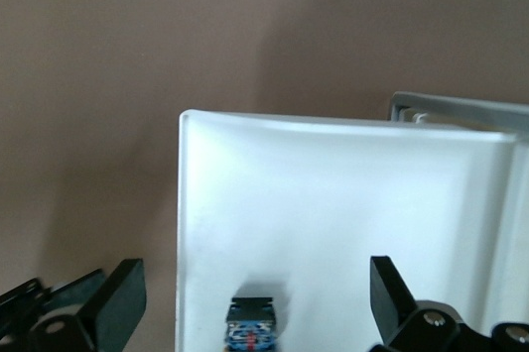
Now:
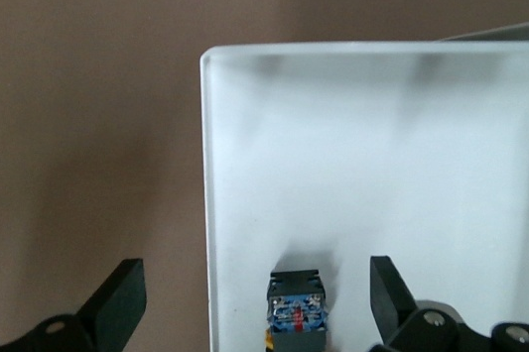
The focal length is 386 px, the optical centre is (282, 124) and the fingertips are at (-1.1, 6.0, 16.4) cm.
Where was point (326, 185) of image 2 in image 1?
[283, 227]
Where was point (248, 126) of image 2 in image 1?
[219, 174]
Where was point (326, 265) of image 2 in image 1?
[279, 294]
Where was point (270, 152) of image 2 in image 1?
[236, 196]
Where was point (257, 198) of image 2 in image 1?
[223, 234]
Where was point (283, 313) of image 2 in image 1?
[238, 335]
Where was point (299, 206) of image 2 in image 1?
[259, 243]
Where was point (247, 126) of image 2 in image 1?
[218, 173]
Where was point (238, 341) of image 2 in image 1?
out of view
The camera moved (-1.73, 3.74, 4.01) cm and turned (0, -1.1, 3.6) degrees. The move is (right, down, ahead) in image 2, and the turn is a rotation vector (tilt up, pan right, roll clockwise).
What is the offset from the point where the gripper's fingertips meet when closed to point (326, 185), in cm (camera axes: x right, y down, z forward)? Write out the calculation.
In image 1: (283, 227)
Lens distortion: small
Corrected for the turn = (283, 227) rotated by (0, 1.1, -3.6) degrees = (297, 227)
Disparity in y = 227 - 185 = 42 px
Pixels from centre = 227 - 124 = 103 px
Depth = (focal length * move down - pixels from centre * move ahead) / disparity = (386 * 3.74 - 103 * 4.01) / 42 = (1443.64 - 413.03) / 42 = 1030.61 / 42 = 24.5 cm
Right of the camera = (x - centre x) * depth / focal length = (326 - 282) * 24.5 / 386 = 2.8 cm
Down from the camera = (y - centre y) * depth / focal length = (185 - 124) * 24.5 / 386 = 3.9 cm
Offset = (right, down, depth) - fingertips = (2.8, 3.9, 24.5) - (-1.1, 6.0, 16.4) = (3.9, -2.1, 8.1) cm
If I closed now, would that point be between the fingertips? no
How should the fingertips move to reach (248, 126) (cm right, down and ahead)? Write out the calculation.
In image 1: (219, 174)
Lens distortion: small
Corrected for the turn = (219, 174) rotated by (0, 1.1, -3.6) degrees = (230, 177)
Disparity in y = 177 - 126 = 51 px
Pixels from centre = 177 - 124 = 53 px
Depth = (focal length * move down - pixels from centre * move ahead) / disparity = (386 * 3.74 - 53 * 4.01) / 51 = (1443.64 - 212.53) / 51 = 1231.11 / 51 = 24.1 cm
Right of the camera = (x - centre x) * depth / focal length = (248 - 282) * 24.1 / 386 = -2.1 cm
Down from the camera = (y - centre y) * depth / focal length = (126 - 124) * 24.1 / 386 = 0.1 cm
Offset = (right, down, depth) - fingertips = (-2.1, 0.1, 24.1) - (-1.1, 6.0, 16.4) = (-1.0, -5.9, 7.7) cm
If I closed now, would that point be between the fingertips? no
